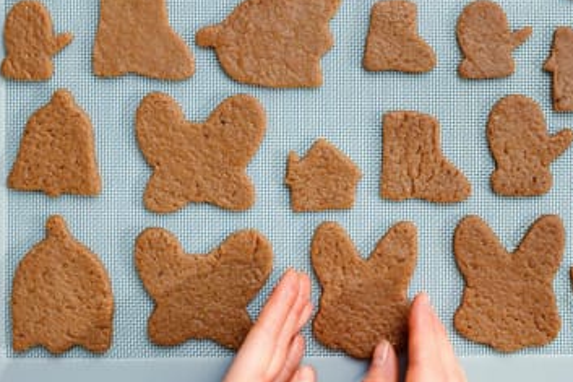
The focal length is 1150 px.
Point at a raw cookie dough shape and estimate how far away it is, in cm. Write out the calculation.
Location: (202, 286)
Edges: (148, 291), (267, 278)
Apparent size = √((267 − 148)² + (291 − 278)²) = 120 px
True size ≈ 6.7 cm
Depth = focal length × true size / apparent size = 1150 × 6.7 / 120 = 64.2 cm
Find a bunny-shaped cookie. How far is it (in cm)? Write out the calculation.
Location: (362, 288)
Edges: (353, 356), (393, 226)
Apparent size = √((393 − 353)² + (356 − 226)²) = 136 px
True size ≈ 7.7 cm
Depth = focal length × true size / apparent size = 1150 × 7.7 / 136 = 65.1 cm
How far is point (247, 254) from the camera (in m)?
0.652
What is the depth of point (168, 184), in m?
0.654
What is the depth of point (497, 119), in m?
0.653
